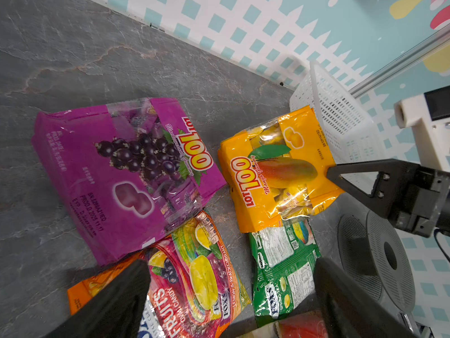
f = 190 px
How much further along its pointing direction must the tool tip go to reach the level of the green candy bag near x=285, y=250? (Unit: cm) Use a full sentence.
The green candy bag near x=285, y=250 lies ahead of the gripper tips, along the gripper axis, by 15.6 centimetres.
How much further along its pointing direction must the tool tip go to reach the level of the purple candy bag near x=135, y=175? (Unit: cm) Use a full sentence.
The purple candy bag near x=135, y=175 lies ahead of the gripper tips, along the gripper axis, by 10.1 centimetres.
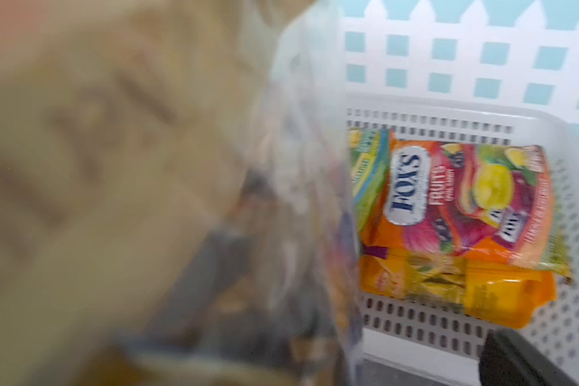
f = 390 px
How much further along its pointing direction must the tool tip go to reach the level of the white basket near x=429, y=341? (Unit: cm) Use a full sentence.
The white basket lies ahead of the gripper tips, along the gripper axis, by 16.9 centimetres.
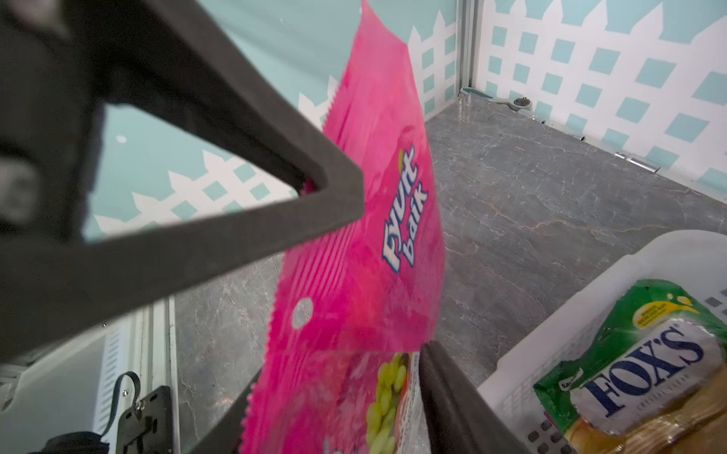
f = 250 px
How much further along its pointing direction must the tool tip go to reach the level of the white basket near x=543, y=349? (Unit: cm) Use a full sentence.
The white basket lies ahead of the gripper tips, along the gripper axis, by 7.1 centimetres.
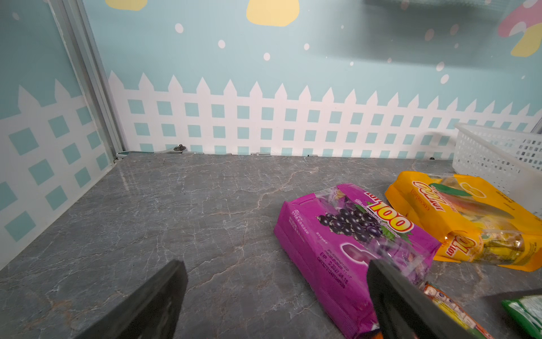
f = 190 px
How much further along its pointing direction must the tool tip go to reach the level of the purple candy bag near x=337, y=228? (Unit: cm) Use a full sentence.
The purple candy bag lies ahead of the gripper tips, along the gripper axis, by 10.6 centimetres.
